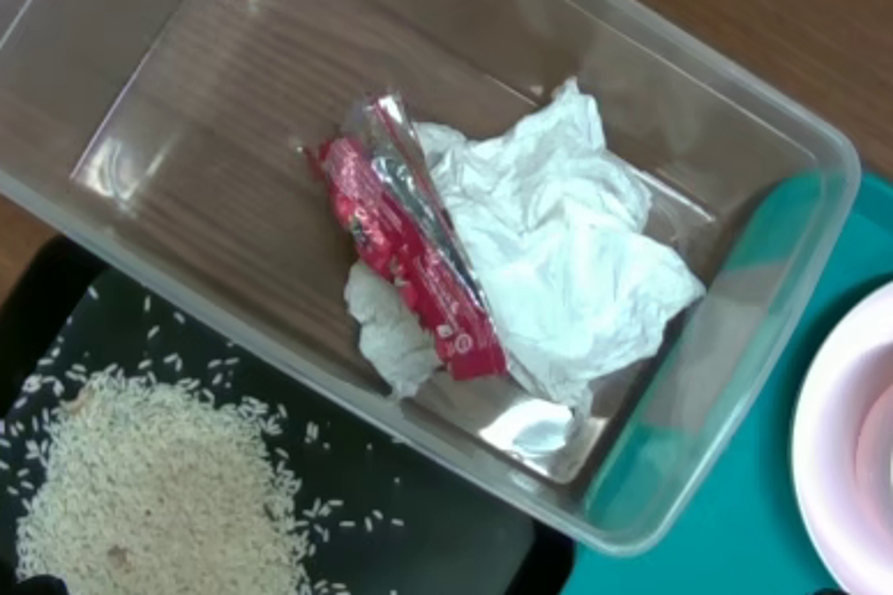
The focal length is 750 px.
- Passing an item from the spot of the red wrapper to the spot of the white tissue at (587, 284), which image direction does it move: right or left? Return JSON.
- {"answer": "right"}
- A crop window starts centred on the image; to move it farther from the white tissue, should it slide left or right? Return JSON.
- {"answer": "left"}
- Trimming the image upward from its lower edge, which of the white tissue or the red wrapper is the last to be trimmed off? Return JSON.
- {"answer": "the red wrapper"}
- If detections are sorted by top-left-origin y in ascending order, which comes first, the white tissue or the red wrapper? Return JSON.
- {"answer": "the red wrapper"}
